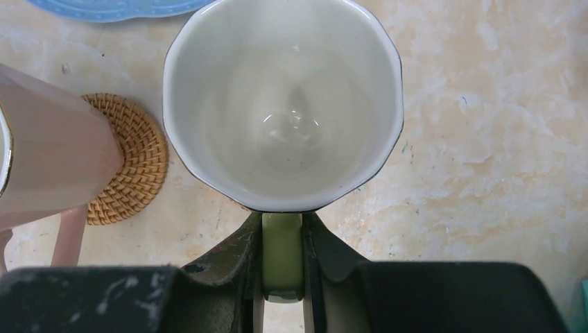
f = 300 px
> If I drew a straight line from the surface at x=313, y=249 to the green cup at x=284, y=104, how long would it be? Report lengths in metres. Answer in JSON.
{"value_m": 0.072}
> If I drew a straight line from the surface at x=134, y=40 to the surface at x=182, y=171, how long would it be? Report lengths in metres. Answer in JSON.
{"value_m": 0.106}
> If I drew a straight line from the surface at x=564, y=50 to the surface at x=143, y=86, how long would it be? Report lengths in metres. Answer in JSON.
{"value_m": 0.348}
